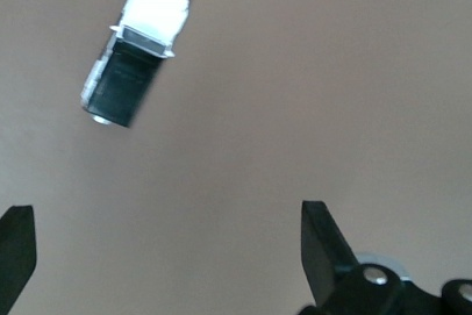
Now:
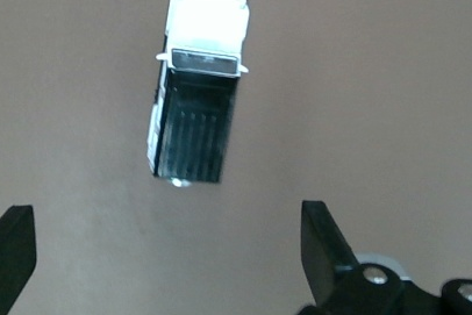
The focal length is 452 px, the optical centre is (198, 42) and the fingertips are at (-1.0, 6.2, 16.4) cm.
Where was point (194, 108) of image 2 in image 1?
[127, 70]
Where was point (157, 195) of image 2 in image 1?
[81, 125]
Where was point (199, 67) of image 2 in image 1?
[139, 44]
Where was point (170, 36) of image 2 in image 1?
[125, 15]
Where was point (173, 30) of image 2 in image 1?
[128, 12]
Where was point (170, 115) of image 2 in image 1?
[109, 70]
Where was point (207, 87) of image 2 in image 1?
[140, 59]
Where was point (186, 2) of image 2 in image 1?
out of view
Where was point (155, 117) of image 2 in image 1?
[96, 69]
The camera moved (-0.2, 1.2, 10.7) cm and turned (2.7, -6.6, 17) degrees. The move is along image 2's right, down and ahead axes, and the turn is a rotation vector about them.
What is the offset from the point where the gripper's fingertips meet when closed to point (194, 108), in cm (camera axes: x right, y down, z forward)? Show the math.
Match in image 1: (127, 70)
Lens distortion: small
Corrected for the turn = (127, 70) rotated by (-2.7, 6.6, -17) degrees = (193, 103)
Parallax in y = 103 - 108 = -5 px, too small to triangulate
Depth ~ 27.7 cm
Right of the camera = (x - centre x) * depth / focal length = (194 - 198) * 27.7 / 452 = -0.2 cm
Down from the camera = (y - centre y) * depth / focal length = (108 - 42) * 27.7 / 452 = 4.0 cm
Offset = (right, down, depth) - fingertips = (-0.2, 4.0, 27.7) - (-1.0, 6.2, 16.4) = (0.8, -2.2, 11.3) cm
Would the fingertips close on that exact spot? no
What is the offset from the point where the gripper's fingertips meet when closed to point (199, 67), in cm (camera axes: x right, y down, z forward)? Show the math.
Match in image 1: (139, 44)
Lens distortion: small
Corrected for the turn = (139, 44) rotated by (-2.7, 6.6, -17) degrees = (197, 74)
Parallax in y = 74 - 67 = 7 px, too small to triangulate
Depth ~ 27.5 cm
Right of the camera = (x - centre x) * depth / focal length = (199 - 198) * 27.5 / 452 = 0.1 cm
Down from the camera = (y - centre y) * depth / focal length = (67 - 42) * 27.5 / 452 = 1.5 cm
Offset = (right, down, depth) - fingertips = (0.1, 1.5, 27.5) - (-1.0, 6.2, 16.4) = (1.1, -4.7, 11.1) cm
Would the fingertips close on that exact spot? no
